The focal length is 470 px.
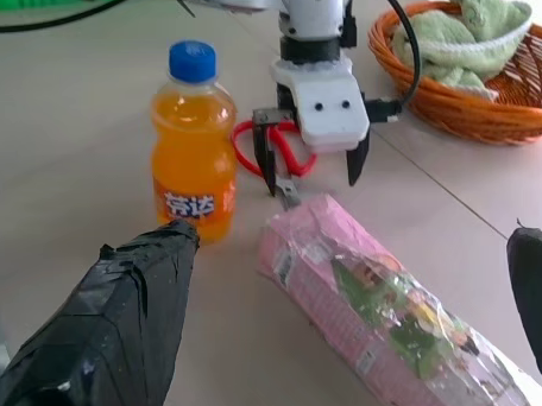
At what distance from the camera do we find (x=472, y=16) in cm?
56.0

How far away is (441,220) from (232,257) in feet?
0.641

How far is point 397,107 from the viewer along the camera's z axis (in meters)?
0.395

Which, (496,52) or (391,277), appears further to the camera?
(496,52)

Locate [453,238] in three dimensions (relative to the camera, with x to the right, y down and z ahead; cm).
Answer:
(16.2, 3.1, 40.8)

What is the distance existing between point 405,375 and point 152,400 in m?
0.213

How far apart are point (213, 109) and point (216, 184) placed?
0.054 metres

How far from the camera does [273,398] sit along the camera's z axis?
29.0 cm

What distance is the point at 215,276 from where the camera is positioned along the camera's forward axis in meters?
0.355

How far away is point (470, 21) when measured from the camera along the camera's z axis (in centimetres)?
56.2

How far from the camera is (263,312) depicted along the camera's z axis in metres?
0.335

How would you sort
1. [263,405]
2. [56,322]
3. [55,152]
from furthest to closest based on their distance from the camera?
[55,152] > [263,405] > [56,322]

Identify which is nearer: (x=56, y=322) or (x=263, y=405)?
(x=56, y=322)

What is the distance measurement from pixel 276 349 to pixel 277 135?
22.8cm

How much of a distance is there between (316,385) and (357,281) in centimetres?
7.1

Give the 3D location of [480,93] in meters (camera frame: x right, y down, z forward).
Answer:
(0.234, -0.123, 0.511)

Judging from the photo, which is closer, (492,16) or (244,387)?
(244,387)

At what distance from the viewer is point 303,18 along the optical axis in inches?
12.73

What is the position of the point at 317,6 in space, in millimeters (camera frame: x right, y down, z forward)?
(32, -134, 319)

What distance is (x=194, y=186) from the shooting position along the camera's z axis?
325mm

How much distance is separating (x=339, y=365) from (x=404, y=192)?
0.198 metres

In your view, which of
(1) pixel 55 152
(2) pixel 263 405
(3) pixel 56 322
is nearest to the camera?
(3) pixel 56 322

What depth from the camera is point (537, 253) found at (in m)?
0.086
